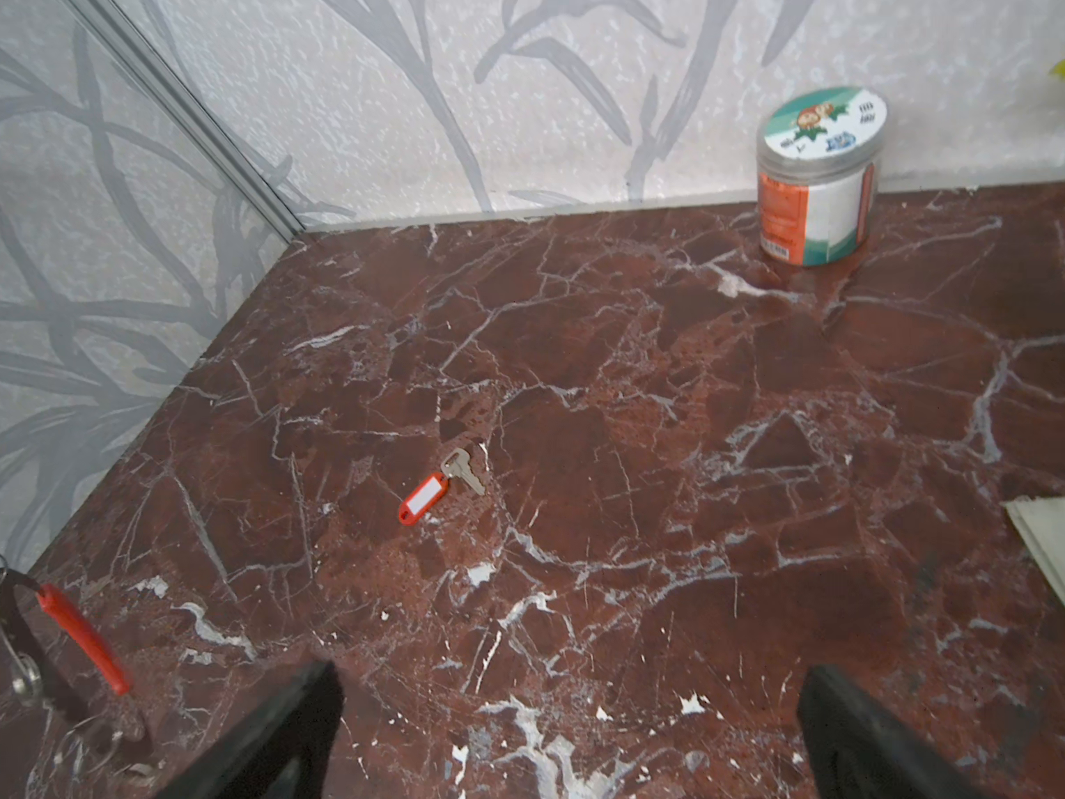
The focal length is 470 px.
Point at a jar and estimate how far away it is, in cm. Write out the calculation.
Pixel: (820, 182)
Edge pixels: (757, 165), (876, 183)
Size in the image = √((876 - 757)² + (183 - 165)²) = 120 px
Real size ≈ 8.1 cm
Distance from the camera = focal length × real size / size in the image = 470 × 8.1 / 120 = 31.7 cm
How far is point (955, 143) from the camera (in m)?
0.385
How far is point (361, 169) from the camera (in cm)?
64.4
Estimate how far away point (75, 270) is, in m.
0.580
